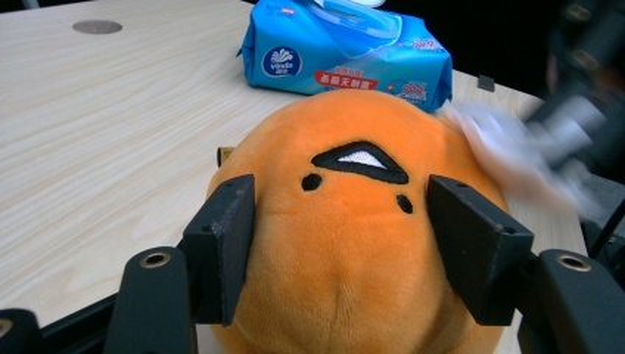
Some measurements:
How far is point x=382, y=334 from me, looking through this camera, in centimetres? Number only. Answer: 7.3
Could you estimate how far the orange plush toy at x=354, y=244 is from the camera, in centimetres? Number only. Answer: 7.9
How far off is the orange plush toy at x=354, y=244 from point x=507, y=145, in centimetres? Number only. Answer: 7.4
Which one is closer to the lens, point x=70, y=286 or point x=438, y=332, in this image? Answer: point x=438, y=332
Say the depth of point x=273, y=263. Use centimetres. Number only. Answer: 8.1
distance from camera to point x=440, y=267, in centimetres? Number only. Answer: 8.4
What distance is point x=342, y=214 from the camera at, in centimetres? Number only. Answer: 8.3
